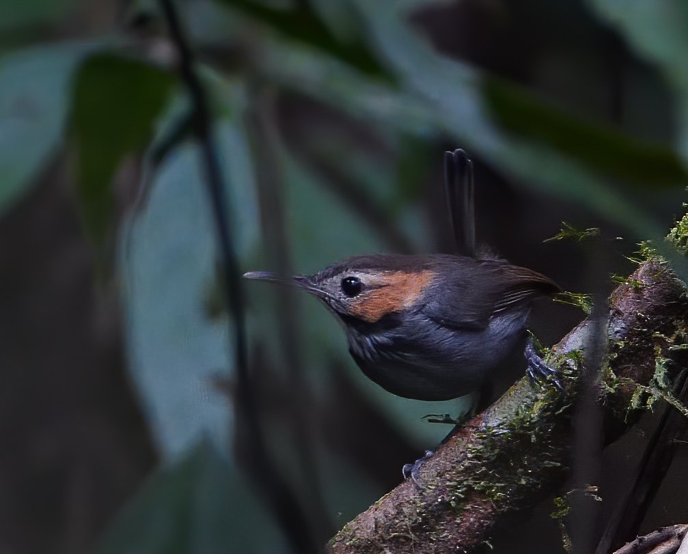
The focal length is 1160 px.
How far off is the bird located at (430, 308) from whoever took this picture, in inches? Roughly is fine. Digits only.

14

